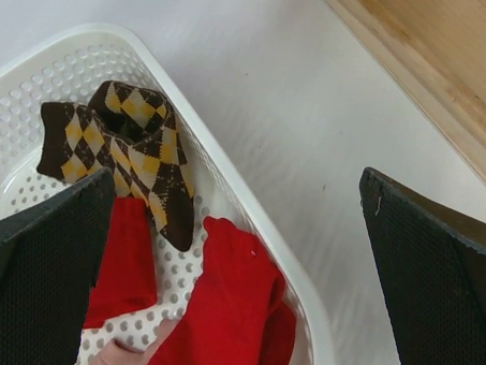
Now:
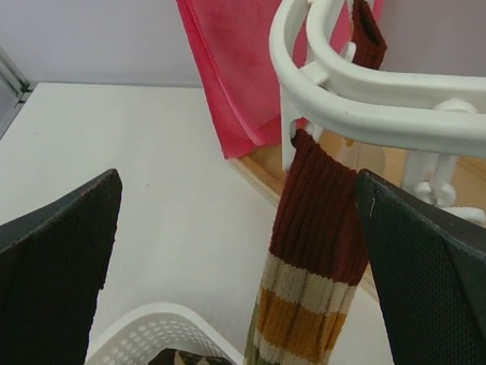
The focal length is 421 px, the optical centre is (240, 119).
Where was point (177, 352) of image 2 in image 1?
[112, 83]
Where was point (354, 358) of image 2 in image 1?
[340, 139]
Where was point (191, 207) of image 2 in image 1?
out of view
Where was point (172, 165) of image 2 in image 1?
out of view
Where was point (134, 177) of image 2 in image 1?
out of view
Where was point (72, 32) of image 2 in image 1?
out of view
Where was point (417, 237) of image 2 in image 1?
on the gripper
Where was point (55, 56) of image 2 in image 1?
out of view
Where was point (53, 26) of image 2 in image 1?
out of view
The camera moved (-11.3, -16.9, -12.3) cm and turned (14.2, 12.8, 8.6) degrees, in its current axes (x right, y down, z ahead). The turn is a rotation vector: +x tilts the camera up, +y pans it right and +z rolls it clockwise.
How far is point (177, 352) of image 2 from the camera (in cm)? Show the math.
Same point in image 1: (112, 83)
Lens distortion: small
Corrected for the turn = (112, 83) rotated by (-14.2, -12.8, -8.6) degrees = (0, 220)
Disparity in x = 0 - 177 = -177 px
Pixels from centre = 0 - 240 = -240 px
Depth = (focal length · move right - pixels from centre · move ahead) / disparity = (421 · (-11.3) - (-240) · (-12.3)) / (-177) = (-4757.3 - 2952) / (-177) = -7709.3 / (-177) = 43.6 cm
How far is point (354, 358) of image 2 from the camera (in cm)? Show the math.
Same point in image 1: (340, 139)
Lens distortion: small
Corrected for the turn = (340, 139) rotated by (-14.2, -12.8, -8.6) degrees = (256, 236)
Disparity in y = 236 - 358 = -122 px
Pixels from centre = 236 - 119 = 117 px
Depth = (focal length · move down - pixels from centre · move ahead) / disparity = (421 · (-16.9) - 117 · (-12.3)) / (-122) = (-7114.9 - (-1439.1)) / (-122) = -5675.8 / (-122) = 46.5 cm
